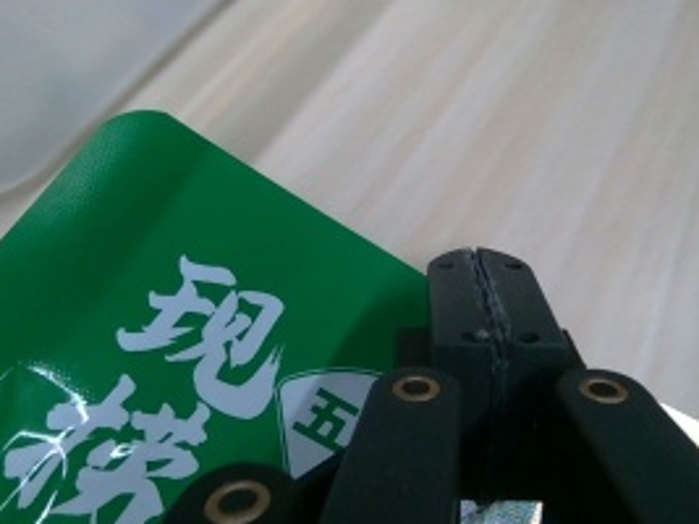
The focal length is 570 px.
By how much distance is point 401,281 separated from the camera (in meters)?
0.098

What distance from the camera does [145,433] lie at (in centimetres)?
8.5

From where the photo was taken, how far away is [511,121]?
13.6cm

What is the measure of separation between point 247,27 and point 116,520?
0.363ft

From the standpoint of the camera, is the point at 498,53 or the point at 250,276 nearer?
the point at 250,276

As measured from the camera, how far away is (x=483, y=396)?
75 millimetres

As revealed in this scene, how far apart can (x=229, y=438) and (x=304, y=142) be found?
6.9 centimetres

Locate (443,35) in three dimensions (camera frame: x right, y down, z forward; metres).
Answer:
(0.025, -0.059, 0.146)

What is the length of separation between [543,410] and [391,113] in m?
0.084

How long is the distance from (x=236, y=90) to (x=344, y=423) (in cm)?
8.3

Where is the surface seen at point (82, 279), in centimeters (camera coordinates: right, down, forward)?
(-4.1, 0.3, 9.3)

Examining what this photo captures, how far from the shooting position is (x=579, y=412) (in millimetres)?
63

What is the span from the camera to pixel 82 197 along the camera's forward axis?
99 millimetres

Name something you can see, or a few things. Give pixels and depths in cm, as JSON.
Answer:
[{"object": "green packet", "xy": [132, 381], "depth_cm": 8.8}]

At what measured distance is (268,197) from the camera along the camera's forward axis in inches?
4.57

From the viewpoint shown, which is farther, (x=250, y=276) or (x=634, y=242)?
(x=634, y=242)

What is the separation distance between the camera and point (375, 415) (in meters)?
0.066

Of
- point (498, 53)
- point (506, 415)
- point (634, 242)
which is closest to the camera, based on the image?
point (506, 415)
